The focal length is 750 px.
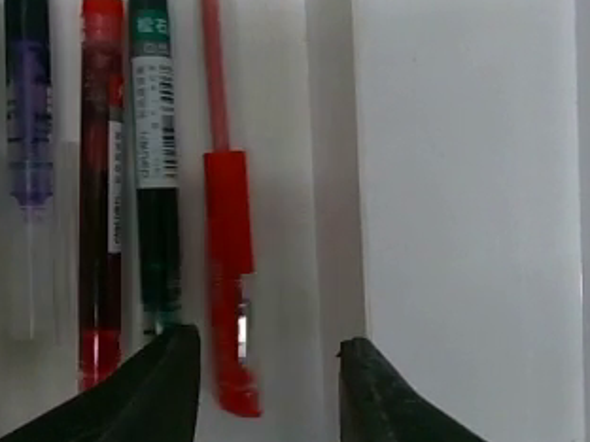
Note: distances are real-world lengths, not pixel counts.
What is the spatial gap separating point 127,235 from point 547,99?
122mm

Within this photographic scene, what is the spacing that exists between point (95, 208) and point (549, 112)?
12.8 centimetres

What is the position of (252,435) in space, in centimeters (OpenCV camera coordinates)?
(-1.1, 5.5, 18.6)

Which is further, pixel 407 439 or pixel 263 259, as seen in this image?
pixel 263 259

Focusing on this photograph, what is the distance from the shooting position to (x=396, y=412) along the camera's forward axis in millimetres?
98

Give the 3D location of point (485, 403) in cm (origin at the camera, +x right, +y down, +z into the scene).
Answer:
(5.3, 5.1, 20.6)

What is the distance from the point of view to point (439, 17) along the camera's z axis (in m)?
0.202

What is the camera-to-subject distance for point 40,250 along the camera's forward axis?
6.63 inches

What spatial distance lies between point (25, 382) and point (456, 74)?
0.135m

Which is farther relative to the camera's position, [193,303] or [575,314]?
[575,314]

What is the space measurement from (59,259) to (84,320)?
1.5 centimetres

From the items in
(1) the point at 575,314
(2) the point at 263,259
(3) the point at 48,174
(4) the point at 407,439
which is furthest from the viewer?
(1) the point at 575,314

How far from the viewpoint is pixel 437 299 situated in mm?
202

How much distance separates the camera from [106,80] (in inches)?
6.71

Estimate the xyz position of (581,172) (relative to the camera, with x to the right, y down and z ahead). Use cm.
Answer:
(8.3, -1.4, 21.5)

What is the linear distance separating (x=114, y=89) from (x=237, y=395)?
0.257 feet

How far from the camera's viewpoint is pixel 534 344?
21.1 centimetres

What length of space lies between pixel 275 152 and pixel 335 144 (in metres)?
0.016

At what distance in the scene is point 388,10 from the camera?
0.197 metres

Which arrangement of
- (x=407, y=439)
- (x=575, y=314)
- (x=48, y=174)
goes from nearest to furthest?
(x=407, y=439), (x=48, y=174), (x=575, y=314)

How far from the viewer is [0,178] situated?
166 mm

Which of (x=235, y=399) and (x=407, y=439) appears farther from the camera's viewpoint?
(x=235, y=399)

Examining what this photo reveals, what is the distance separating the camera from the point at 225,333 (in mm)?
180
